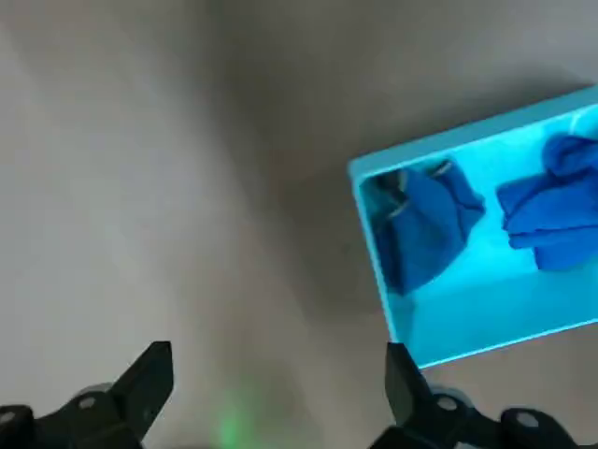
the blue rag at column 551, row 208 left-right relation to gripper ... right
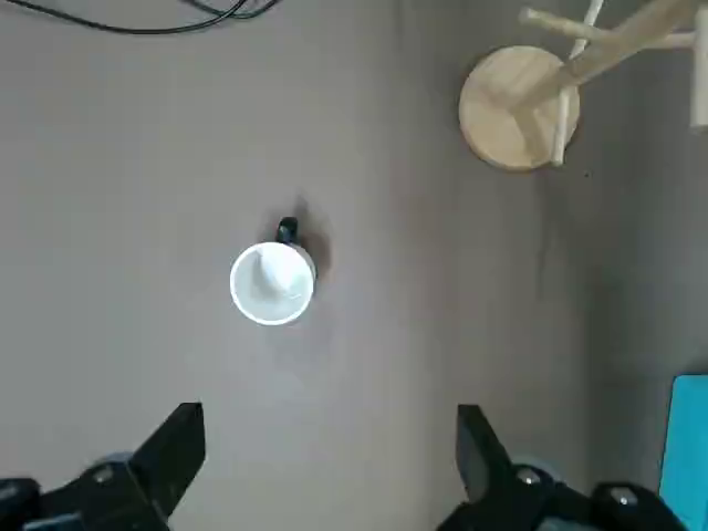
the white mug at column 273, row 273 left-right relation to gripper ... left
